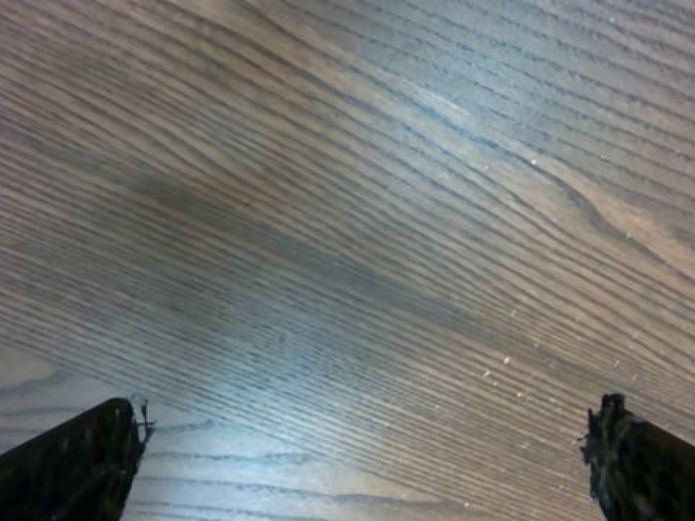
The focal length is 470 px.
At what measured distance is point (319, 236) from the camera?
0.620ft

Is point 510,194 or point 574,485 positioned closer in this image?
point 510,194

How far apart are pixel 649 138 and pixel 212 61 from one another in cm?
17.3

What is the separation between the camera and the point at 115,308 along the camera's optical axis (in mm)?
193

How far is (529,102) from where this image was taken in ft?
0.585

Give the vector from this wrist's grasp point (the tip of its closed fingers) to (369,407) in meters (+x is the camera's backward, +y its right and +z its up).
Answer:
(-0.116, 0.006, -0.032)

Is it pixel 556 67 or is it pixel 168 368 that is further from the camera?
pixel 168 368

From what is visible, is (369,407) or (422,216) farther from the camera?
(369,407)

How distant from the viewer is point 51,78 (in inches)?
6.67

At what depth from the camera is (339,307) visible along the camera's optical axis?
0.649ft

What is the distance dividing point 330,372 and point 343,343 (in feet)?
0.048

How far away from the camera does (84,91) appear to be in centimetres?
17.1

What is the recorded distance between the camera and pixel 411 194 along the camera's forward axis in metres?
0.186

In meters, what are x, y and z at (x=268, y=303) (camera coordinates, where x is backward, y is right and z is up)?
(-0.196, -0.032, -0.018)

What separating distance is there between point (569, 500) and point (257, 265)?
19.6 centimetres

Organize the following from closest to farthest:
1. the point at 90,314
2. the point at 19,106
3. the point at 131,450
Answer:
the point at 131,450 → the point at 19,106 → the point at 90,314

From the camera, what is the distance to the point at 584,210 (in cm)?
19.1

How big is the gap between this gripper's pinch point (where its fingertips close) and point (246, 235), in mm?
111

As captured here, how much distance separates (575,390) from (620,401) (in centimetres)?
2.5

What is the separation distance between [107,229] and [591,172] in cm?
19.3

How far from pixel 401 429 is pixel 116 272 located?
13.9 cm

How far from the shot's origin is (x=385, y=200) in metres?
0.186

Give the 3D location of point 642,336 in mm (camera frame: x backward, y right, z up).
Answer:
(-209, 136, -35)

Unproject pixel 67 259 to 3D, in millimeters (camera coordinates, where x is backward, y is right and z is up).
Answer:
(-187, -108, 0)

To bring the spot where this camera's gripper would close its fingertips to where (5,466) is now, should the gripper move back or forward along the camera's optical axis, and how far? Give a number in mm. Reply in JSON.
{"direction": "back", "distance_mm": 27}

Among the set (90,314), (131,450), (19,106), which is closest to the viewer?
(131,450)

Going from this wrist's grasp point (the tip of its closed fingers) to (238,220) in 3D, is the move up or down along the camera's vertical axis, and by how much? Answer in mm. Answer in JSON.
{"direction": "up", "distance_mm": 49}
